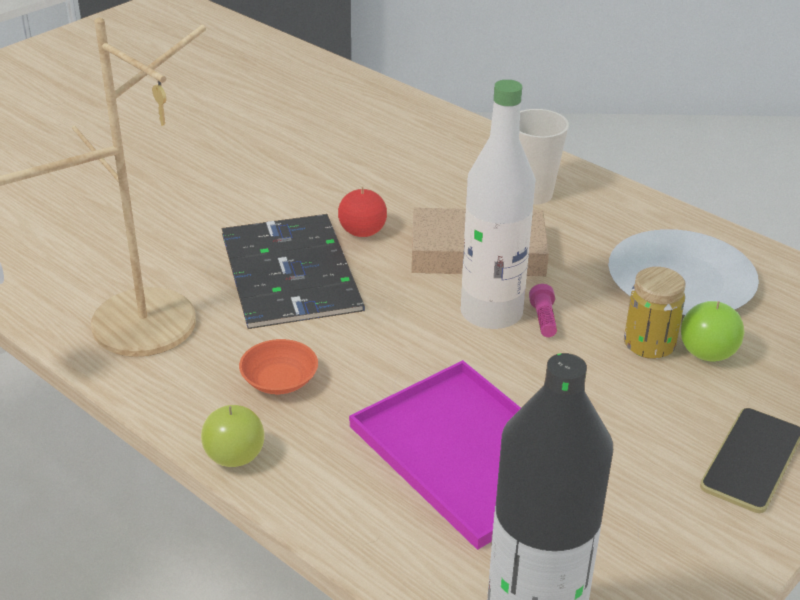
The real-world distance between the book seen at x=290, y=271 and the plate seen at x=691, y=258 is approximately 0.5 metres.
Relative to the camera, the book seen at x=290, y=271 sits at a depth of 1.5 metres.
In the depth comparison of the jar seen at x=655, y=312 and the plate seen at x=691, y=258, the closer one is the jar.
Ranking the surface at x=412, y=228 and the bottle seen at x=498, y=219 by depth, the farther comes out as the surface at x=412, y=228.
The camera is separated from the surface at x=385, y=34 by 3.7 metres.
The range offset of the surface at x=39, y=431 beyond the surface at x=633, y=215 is 1.0 metres.
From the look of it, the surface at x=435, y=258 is 1.5 metres from the camera.
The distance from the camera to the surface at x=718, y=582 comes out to 1.1 metres.
